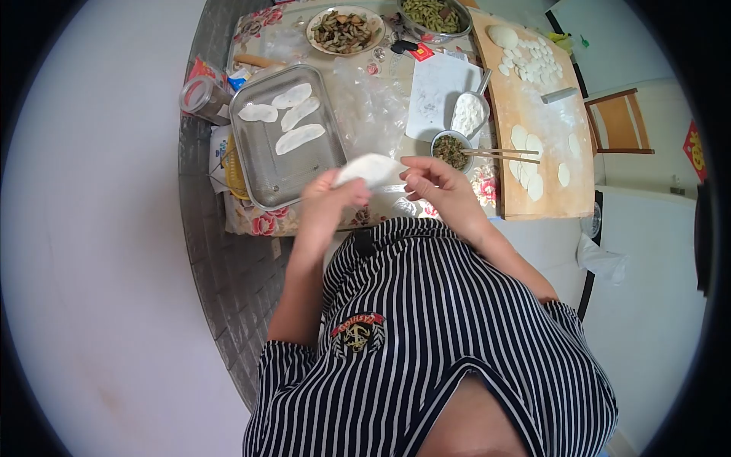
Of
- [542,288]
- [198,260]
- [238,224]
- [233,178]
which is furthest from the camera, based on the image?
[238,224]

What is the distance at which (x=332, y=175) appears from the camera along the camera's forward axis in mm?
330

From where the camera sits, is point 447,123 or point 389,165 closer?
point 389,165

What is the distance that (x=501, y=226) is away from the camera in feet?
6.048

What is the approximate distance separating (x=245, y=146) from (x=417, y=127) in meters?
0.422

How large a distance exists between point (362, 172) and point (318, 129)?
21.2cm

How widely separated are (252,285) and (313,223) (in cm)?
56.7

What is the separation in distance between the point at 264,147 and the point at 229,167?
0.106 meters

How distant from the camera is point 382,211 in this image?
22.71 inches

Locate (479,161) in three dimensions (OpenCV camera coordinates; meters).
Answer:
(0.343, -0.207, 0.562)

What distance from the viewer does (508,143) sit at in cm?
51.6

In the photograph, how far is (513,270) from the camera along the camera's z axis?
279 mm

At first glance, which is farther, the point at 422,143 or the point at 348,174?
the point at 422,143

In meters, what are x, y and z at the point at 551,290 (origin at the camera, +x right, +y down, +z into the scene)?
(0.330, 0.092, 0.281)

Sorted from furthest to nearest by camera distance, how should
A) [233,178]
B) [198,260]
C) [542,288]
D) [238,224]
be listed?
[238,224] → [233,178] → [198,260] → [542,288]

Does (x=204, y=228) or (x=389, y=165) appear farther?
(x=204, y=228)

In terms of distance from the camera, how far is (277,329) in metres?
0.321

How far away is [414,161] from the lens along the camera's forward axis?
1.011ft

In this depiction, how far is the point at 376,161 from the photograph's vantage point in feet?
1.057

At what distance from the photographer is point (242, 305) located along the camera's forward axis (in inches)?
25.04

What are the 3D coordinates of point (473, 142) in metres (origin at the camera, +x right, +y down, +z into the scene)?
(0.322, -0.256, 0.547)

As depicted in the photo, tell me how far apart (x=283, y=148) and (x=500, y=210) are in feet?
1.956

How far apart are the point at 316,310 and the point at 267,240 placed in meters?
0.671
